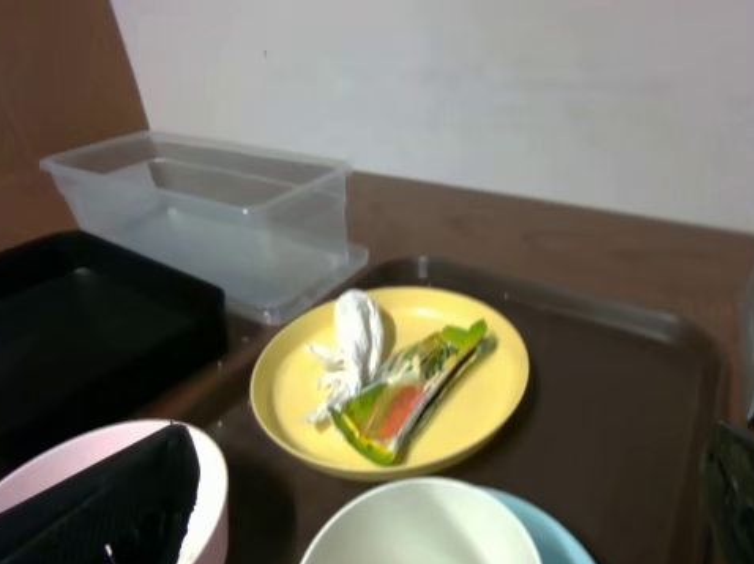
Should the end effector go left or right so it's aligned with the brown tray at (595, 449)? -> right
is the gripper right of the yellow plate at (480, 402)
Yes or no? -> No.
How much farther forward along the approach axis is the yellow plate than the fingertips? Measure in cm. Just the number. -> 19.9
Along the viewing direction, how far away is the brown tray? Measure in cm. Just the number. -> 30.1
